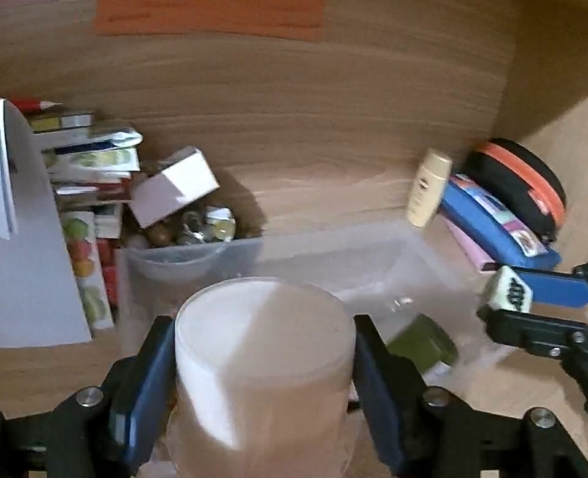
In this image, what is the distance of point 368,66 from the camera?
0.366 meters

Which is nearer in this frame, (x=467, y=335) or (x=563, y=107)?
(x=467, y=335)

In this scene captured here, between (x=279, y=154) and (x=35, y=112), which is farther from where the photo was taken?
(x=279, y=154)

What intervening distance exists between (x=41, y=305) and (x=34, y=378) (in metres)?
0.060

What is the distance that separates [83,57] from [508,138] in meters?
0.538

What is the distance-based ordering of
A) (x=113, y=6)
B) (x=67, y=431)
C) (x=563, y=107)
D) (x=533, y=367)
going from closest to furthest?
1. (x=67, y=431)
2. (x=113, y=6)
3. (x=533, y=367)
4. (x=563, y=107)

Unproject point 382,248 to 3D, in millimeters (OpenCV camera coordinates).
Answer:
(84, 9, 354)

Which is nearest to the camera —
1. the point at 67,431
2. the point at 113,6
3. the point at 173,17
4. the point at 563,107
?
the point at 67,431

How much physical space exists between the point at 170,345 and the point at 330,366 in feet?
0.148

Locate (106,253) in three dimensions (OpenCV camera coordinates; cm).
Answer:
(-13.9, 1.2, 25.6)

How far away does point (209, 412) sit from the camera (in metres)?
0.089

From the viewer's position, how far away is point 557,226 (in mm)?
388

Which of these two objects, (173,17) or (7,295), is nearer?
(7,295)

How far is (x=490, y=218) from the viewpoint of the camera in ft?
1.330

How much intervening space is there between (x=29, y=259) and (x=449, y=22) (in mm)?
478

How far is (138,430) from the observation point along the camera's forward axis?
6.9 centimetres

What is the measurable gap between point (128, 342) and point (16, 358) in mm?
139

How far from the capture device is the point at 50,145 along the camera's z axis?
0.221m

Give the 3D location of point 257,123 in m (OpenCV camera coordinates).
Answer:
(-0.035, -0.115, 0.359)

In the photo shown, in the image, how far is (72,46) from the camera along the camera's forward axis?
0.243 meters

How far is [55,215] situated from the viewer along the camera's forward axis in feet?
0.653

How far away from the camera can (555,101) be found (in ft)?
1.262

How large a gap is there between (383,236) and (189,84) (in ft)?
0.740
